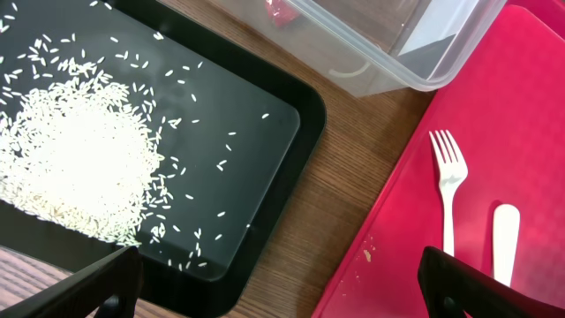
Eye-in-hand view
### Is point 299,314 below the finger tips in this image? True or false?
true

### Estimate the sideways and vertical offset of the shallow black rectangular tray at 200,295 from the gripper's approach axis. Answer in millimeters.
left: 64 millimeters, down: 123 millimeters

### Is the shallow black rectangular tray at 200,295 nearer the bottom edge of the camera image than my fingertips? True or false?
true

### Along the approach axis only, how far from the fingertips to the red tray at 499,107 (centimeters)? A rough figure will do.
approximately 20 centimeters

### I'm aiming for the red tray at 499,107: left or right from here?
right

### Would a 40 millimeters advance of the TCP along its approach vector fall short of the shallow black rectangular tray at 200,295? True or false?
true

